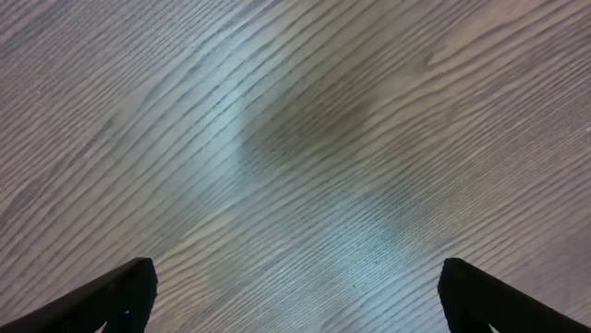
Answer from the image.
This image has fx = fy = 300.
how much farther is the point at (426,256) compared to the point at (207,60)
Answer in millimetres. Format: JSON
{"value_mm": 57}

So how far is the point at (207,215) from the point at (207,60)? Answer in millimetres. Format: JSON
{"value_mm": 137}

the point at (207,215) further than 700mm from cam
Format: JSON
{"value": false}

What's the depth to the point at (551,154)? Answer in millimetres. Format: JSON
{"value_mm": 284}

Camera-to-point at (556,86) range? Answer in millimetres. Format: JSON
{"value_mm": 268}

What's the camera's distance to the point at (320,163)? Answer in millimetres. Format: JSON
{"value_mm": 274}

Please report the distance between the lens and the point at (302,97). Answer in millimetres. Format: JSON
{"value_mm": 259}

